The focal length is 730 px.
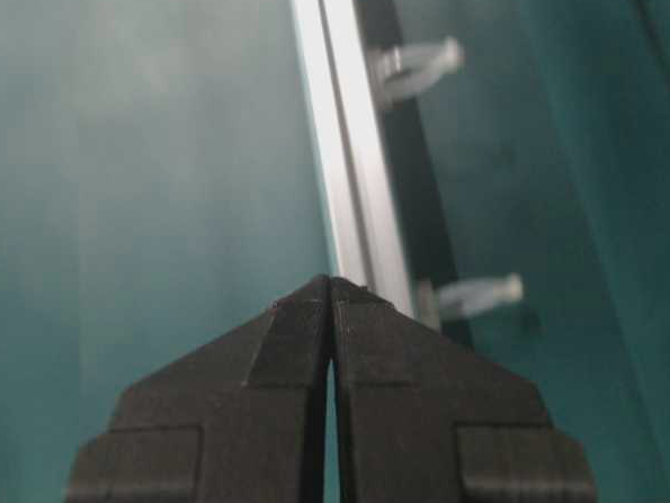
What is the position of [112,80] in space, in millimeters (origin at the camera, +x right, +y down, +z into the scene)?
(-132, -101, 430)

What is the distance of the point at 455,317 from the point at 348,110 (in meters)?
0.110

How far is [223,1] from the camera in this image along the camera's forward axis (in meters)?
0.432

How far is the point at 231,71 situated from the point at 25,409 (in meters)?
0.215

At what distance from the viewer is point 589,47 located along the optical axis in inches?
14.86

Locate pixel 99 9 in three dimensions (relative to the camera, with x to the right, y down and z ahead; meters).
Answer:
(-0.145, -0.149, 0.449)

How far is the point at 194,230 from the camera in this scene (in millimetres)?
391

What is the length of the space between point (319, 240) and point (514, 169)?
10.4cm

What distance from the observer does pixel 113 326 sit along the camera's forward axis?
383 mm

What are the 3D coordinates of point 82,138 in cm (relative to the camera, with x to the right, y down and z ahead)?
(-14.6, -6.5, 42.2)

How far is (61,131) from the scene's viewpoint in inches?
16.79

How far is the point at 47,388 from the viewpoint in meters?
0.380

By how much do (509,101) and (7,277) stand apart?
0.290m

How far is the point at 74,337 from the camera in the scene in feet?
1.266

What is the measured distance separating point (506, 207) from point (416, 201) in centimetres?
4.4

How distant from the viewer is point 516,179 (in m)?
0.362

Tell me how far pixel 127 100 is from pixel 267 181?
0.104 m

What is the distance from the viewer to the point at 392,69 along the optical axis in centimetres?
38.7
